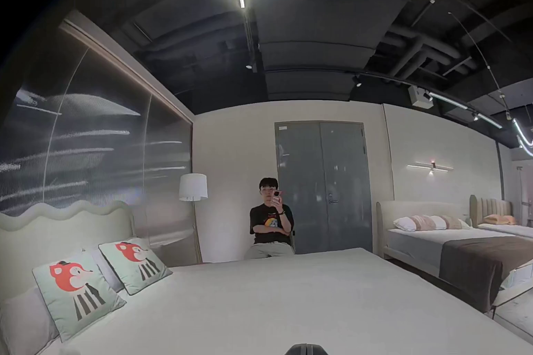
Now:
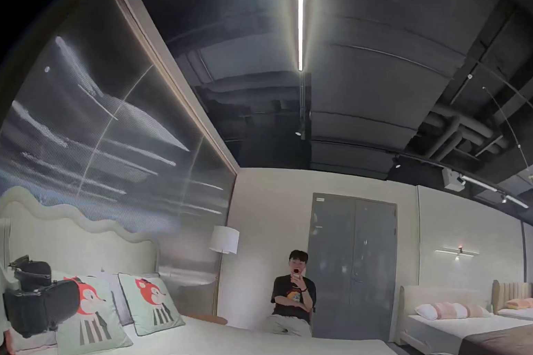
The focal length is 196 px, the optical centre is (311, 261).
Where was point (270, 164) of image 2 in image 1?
[226, 105]
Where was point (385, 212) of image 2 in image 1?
[352, 131]
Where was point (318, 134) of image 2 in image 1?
[271, 64]
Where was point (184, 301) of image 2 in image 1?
[168, 257]
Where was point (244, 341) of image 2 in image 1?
[230, 270]
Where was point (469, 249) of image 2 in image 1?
[442, 164]
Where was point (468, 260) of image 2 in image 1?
[442, 175]
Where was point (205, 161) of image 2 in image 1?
[158, 119]
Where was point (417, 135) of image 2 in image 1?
[377, 55]
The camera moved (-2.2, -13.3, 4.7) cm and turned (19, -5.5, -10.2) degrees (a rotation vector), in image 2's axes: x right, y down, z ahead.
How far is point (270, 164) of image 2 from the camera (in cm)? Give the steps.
Same point in image 1: (226, 105)
Lens distortion: too large to triangulate
Estimated depth ≈ 315.2 cm
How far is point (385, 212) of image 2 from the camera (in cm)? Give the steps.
Same point in image 1: (352, 131)
Lens distortion: too large to triangulate
Estimated depth ≈ 307.8 cm
